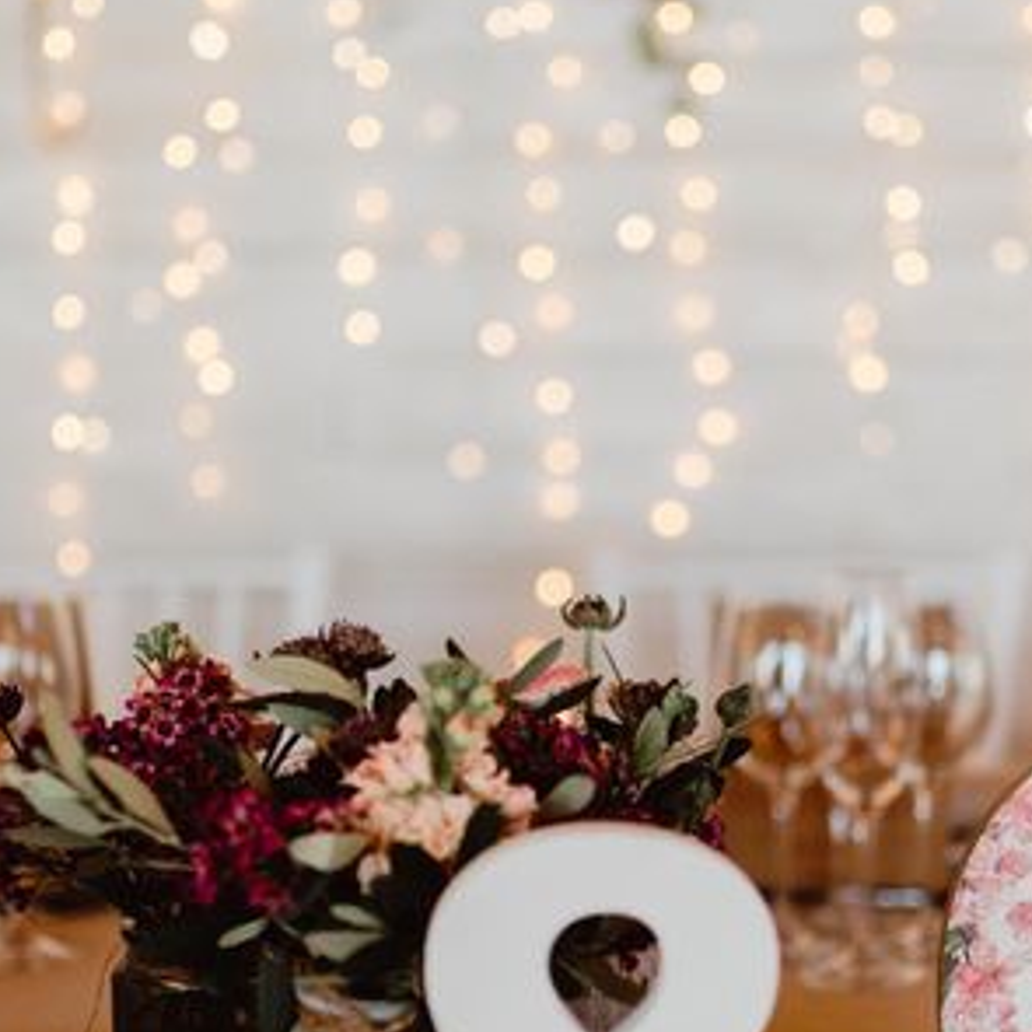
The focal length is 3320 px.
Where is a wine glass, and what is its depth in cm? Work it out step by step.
Location: (865, 764)
Edge pixels: (858, 984), (872, 571)
Size in the image = √((872 − 858)² + (984 − 571)²) = 413 px
Real size ≈ 20.7 cm
Distance = focal length × real size ÷ size in the image = 3320 × 20.7 ÷ 413 = 166.4 cm
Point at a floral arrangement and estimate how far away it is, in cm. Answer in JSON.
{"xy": [327, 802], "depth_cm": 120.4}
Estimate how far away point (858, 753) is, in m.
1.678
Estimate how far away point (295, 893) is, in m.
1.178
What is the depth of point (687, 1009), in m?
1.155
